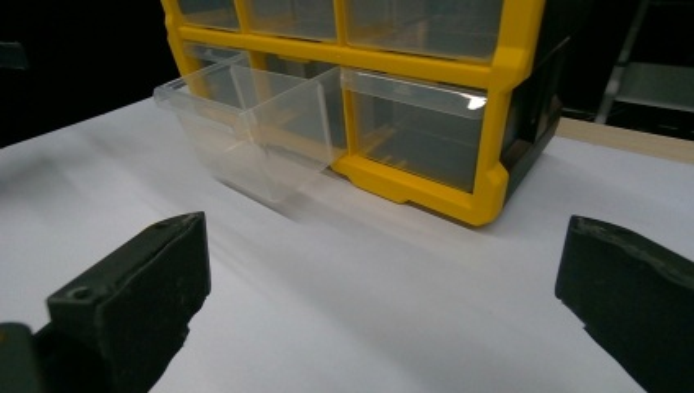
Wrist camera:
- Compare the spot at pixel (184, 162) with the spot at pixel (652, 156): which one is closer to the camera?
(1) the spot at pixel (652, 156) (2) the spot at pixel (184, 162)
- 1
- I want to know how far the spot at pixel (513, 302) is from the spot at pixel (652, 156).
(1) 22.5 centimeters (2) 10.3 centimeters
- 1
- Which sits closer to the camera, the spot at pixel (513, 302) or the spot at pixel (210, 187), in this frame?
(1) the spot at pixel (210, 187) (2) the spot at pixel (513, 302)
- 2
